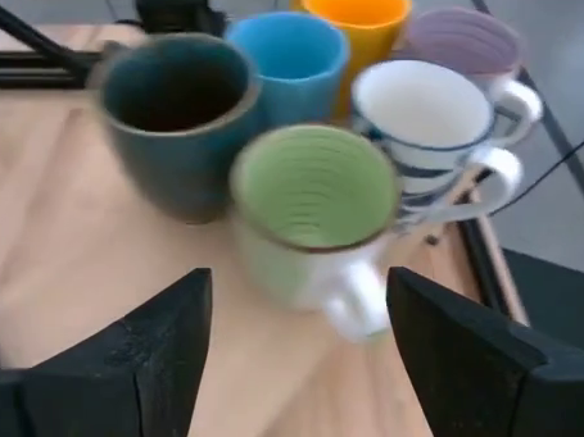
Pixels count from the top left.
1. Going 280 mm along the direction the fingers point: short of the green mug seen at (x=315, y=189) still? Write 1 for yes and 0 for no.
0
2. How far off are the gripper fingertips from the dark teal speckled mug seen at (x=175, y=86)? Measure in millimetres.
223
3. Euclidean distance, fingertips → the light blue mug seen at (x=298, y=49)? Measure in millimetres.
271
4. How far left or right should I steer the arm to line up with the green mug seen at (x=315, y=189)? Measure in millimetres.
right by 19
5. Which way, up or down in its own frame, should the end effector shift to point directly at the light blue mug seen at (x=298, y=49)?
up
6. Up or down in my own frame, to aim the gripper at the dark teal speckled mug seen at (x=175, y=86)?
up
